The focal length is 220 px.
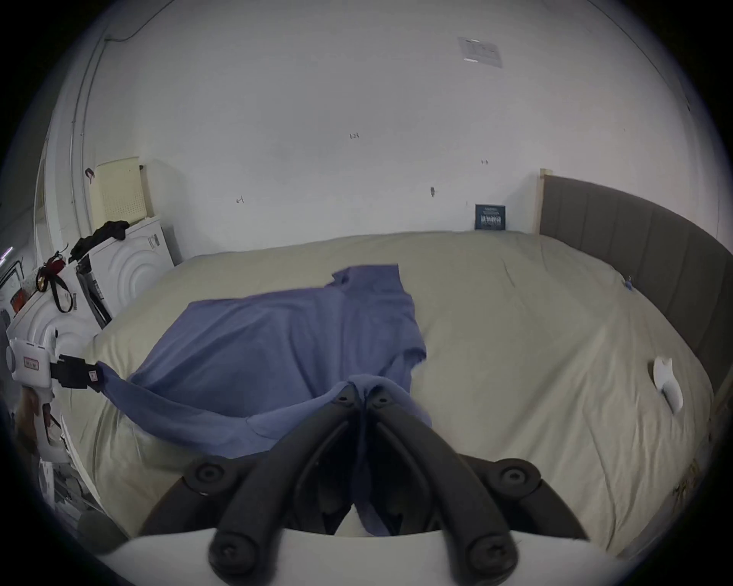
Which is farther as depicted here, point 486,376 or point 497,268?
point 497,268

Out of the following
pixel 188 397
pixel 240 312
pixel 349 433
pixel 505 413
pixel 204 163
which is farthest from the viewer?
pixel 204 163

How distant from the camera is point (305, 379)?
0.27 meters

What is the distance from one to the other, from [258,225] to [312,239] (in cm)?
31.7

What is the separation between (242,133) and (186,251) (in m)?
0.86

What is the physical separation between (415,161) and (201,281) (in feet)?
3.45

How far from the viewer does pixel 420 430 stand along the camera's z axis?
0.07 m

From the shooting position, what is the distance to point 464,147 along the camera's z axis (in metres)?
0.80

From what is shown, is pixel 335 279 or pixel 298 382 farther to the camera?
pixel 335 279

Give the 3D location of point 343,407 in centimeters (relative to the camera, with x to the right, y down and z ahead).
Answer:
(-1.0, 4.8, 8.4)

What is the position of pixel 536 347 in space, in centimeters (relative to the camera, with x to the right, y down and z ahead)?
(28.9, 9.3, 28.8)

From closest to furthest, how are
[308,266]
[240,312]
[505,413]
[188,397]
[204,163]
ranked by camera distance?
[505,413] < [188,397] < [240,312] < [308,266] < [204,163]

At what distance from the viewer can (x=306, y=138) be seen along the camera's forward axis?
813 mm

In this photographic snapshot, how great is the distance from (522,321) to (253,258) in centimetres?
95.6

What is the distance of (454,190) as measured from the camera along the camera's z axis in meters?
0.91

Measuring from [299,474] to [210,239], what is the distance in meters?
1.44

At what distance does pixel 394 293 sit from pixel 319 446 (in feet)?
1.33

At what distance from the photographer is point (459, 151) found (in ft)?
2.66

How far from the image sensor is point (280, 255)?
0.84m

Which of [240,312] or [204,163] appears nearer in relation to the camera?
[240,312]

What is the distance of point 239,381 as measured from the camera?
28.3 cm

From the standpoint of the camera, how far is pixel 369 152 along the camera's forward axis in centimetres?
84.5

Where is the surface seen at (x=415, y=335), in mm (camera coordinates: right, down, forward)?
(78, 68, 336)
